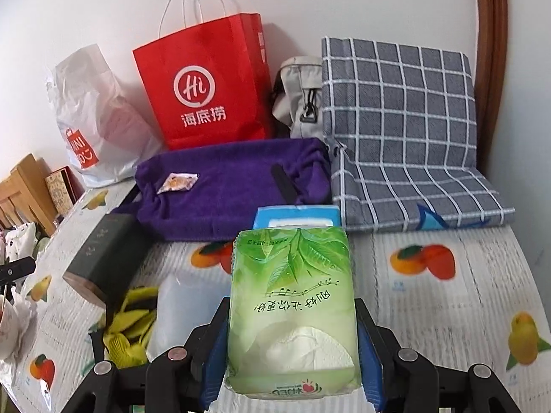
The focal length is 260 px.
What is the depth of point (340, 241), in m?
0.12
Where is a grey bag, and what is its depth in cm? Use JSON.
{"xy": [298, 88], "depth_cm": 41.0}
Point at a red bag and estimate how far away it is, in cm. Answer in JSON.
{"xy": [206, 78], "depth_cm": 38.3}
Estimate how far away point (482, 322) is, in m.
0.21
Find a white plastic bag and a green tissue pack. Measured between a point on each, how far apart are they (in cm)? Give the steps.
White plastic bag: at (107, 137), depth: about 39.4 cm
Green tissue pack: at (293, 336), depth: about 9.1 cm
Difference across the image: about 43.6 cm
Depth difference = 39.4 - 9.1 = 30.3 cm
Total distance = sqrt(difference across the image^2 + depth difference^2) = sqrt(43.6^2 + 30.3^2) = 53.1 cm
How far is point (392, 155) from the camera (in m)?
0.37
